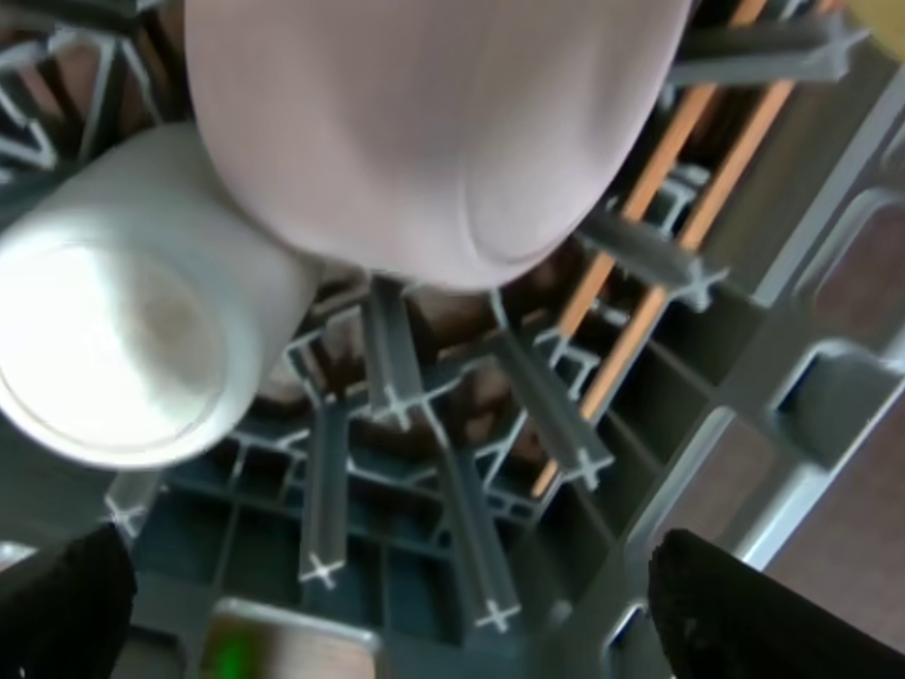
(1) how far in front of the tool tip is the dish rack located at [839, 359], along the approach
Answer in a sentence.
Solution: The remaining forward travel before the fingers are even with the dish rack located at [839, 359] is 0.070m.
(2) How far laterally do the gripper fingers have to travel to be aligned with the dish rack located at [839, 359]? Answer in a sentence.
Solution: The lateral offset of the dish rack located at [839, 359] from the gripper fingertips is 0.118m to the right.
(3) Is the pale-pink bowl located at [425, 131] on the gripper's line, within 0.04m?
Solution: No.
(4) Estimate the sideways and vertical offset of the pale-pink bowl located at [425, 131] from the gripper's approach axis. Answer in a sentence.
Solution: The in-plane displacement from the gripper axis to the pale-pink bowl located at [425, 131] amounts to 0.006m to the right and 0.059m up.
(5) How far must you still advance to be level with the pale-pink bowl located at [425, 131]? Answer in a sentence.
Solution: The along-axis distance from the fingertips to the pale-pink bowl located at [425, 131] works out to 0.031m.
